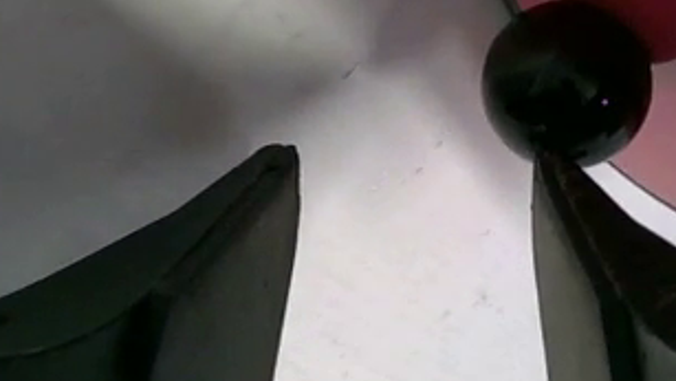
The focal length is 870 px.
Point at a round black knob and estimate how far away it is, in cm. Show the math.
Pixel: (564, 67)
Endpoints: (485, 70), (651, 93)
Size in the image = √((651 − 485)² + (93 − 70)²) = 168 px
Actual size ≈ 2.7 cm
Depth = focal length × actual size ÷ size in the image = 870 × 2.7 ÷ 168 = 14.0 cm
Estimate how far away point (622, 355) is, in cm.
7.4
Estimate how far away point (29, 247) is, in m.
0.129
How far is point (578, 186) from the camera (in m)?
0.121
